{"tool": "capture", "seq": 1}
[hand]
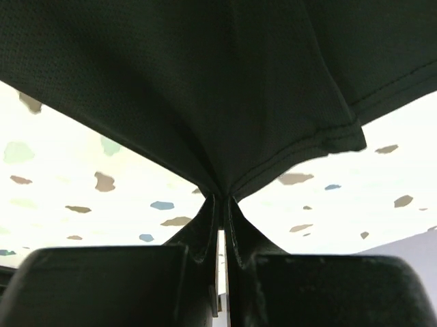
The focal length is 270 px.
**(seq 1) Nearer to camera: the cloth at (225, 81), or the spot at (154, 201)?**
cloth at (225, 81)

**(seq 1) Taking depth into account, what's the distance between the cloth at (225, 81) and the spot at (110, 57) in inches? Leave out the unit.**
1.7

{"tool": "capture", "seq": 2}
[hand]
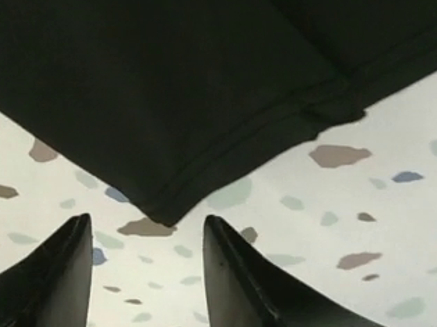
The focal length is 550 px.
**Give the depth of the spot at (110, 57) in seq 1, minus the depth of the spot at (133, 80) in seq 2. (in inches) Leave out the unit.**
-3.4

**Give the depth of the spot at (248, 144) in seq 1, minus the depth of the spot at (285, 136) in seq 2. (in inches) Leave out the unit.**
-2.7

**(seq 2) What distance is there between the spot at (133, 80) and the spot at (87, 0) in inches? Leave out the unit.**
1.3

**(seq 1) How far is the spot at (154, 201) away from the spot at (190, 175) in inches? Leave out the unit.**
1.9

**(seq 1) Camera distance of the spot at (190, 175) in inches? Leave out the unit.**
5.5

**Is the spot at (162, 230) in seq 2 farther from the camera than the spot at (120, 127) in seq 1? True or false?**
True

